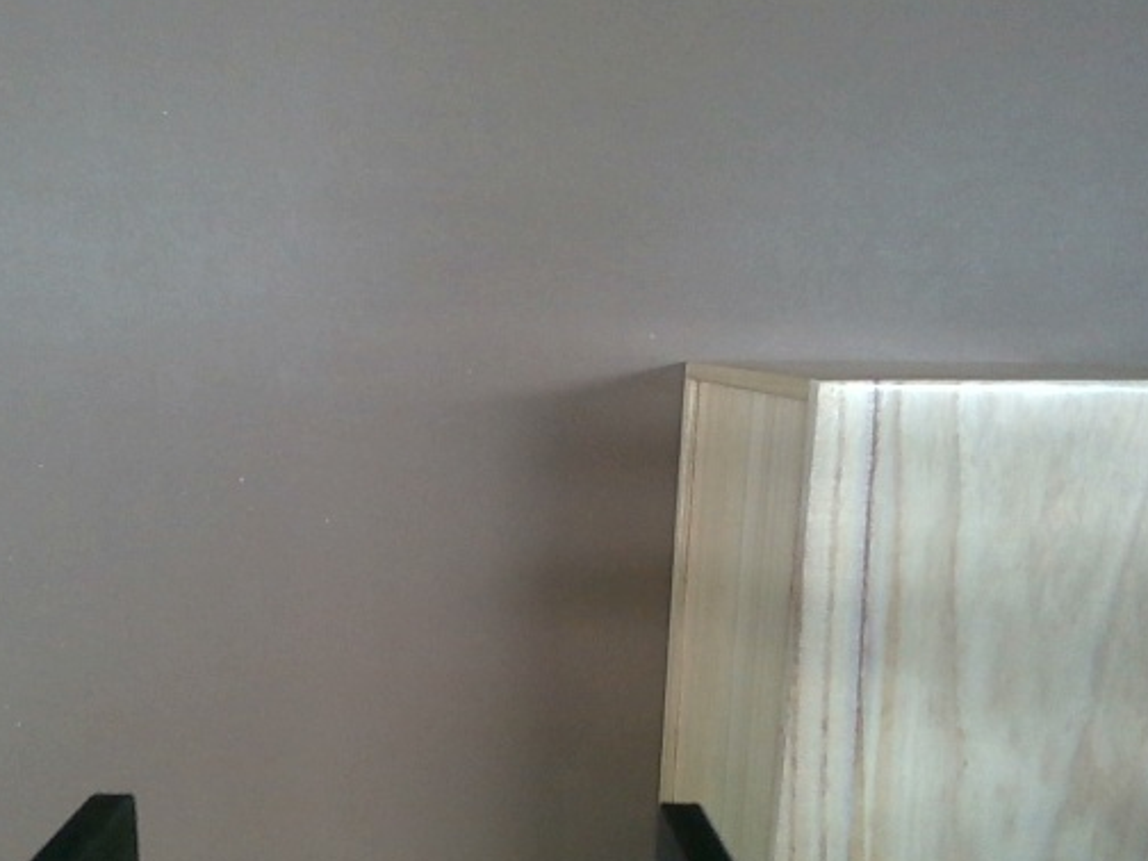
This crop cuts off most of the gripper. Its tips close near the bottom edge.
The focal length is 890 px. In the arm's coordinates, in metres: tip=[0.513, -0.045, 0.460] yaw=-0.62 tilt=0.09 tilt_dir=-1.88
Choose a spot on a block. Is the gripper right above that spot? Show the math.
Block: pixel (919, 702)
Going straight down, the gripper lands at: (421, 496)
Error right in the image: about 0.248 m
Error up in the image: about -0.080 m
Image right, in the arm's axes = (cos(yaw), sin(yaw)) = (cos(-0.62), sin(-0.62)) = (0.814, -0.581)
Image up, in the arm's axes = (-sin(yaw), cos(yaw)) = (0.581, 0.814)
Move = error right * image right + error up * image up = 0.248 * (0.814, -0.581) + (-0.080) * (0.581, 0.814) = (0.155, -0.209) m
New position = tip + move = (0.513, -0.045) + (0.155, -0.209) = (0.668, -0.254) m
Distance to move = sqrt(0.155^2 + (-0.209)^2) = 0.260 m
Lined up (within 0.02 m)? 0.260 >= 0.02, so no
